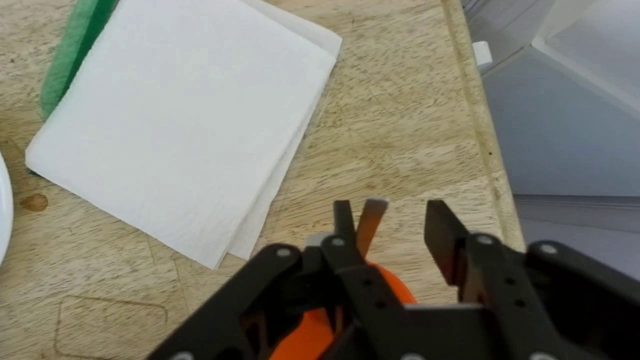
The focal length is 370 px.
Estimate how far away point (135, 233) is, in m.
0.247
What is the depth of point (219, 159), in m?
0.243
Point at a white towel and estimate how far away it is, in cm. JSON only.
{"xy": [190, 125], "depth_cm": 24.3}
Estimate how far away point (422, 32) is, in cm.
25.4
